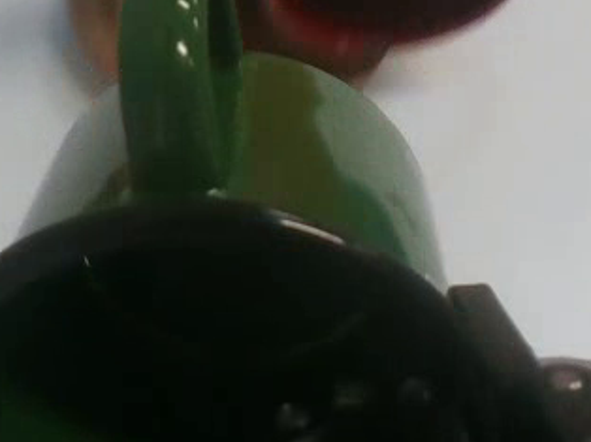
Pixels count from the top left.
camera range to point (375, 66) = 49.4 centimeters
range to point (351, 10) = 45.5 centimeters
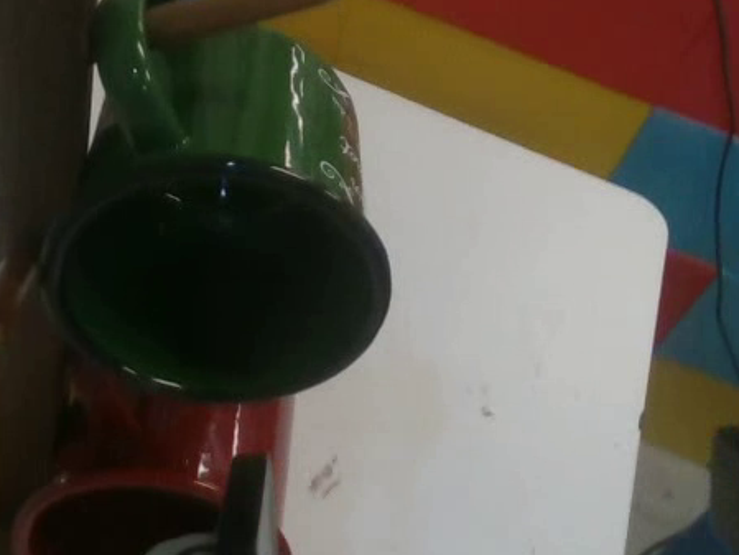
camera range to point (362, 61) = 98.3 centimeters
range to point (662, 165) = 97.4 centimeters
